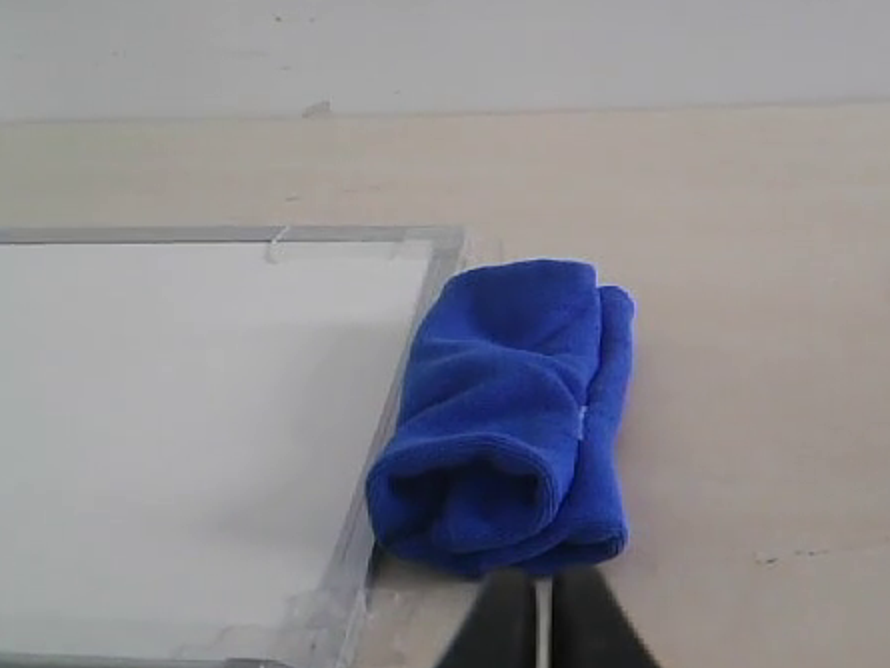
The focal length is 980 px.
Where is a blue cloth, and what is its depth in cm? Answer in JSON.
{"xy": [493, 475], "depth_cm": 32.9}
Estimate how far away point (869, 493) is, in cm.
36.2
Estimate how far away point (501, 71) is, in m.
0.64
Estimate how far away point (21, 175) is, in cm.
62.5
